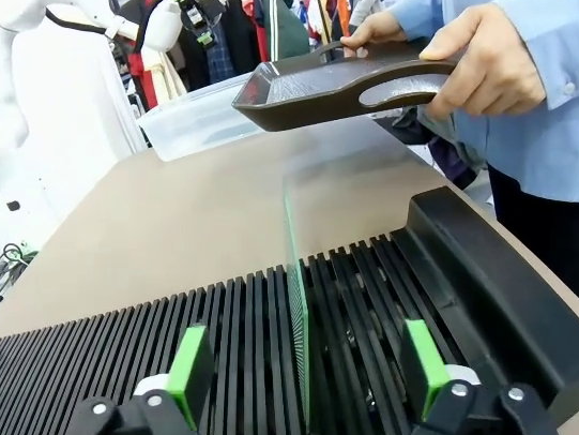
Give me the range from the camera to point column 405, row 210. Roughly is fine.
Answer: Approximately 34 cm
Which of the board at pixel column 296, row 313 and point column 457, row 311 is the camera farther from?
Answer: The board at pixel column 296, row 313
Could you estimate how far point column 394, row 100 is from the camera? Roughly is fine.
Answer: Approximately 31 cm
